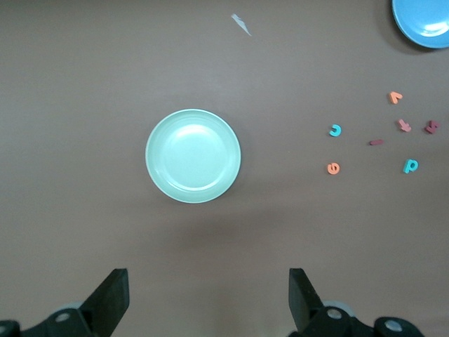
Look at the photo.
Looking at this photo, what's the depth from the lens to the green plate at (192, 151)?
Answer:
23.1 in
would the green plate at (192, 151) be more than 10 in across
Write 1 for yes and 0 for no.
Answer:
0
